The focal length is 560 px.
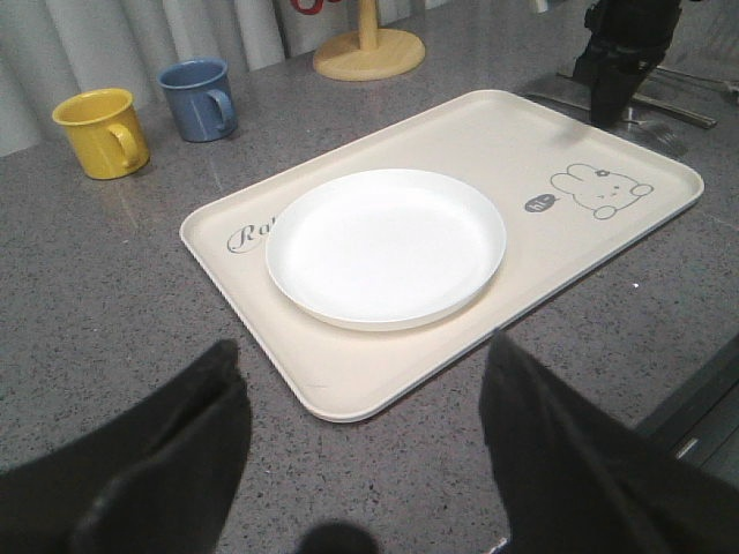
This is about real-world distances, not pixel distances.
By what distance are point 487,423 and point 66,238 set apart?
1.648ft

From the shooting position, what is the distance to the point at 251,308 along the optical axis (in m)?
0.417

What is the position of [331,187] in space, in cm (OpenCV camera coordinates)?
(-3.4, -5.6, 49.8)

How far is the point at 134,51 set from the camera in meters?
0.695

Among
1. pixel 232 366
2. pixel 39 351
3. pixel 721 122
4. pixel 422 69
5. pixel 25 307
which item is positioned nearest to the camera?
pixel 232 366

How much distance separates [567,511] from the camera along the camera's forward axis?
0.263ft

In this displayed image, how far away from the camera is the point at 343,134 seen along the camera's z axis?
613 mm

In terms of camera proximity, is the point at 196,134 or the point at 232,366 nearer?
the point at 232,366

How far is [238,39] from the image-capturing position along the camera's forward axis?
0.762 metres

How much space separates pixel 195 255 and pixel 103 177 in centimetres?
20.6

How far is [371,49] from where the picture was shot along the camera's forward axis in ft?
2.510

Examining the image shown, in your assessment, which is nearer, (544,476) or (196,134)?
(544,476)

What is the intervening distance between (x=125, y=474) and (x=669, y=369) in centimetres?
34.9

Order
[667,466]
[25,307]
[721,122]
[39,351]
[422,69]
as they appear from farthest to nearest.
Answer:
[422,69], [721,122], [25,307], [39,351], [667,466]

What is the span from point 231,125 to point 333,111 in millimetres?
117

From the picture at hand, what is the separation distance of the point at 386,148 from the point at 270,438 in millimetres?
331

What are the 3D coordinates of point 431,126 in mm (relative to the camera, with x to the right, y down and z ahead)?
(65, -133, 601)

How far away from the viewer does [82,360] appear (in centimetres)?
39.7

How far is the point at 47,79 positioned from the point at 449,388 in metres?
0.601

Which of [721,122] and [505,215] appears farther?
[721,122]

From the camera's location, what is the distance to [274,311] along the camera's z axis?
16.24 inches

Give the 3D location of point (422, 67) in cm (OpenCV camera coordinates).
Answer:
(6.6, -23.6, 72.9)

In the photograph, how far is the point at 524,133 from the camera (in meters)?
0.568
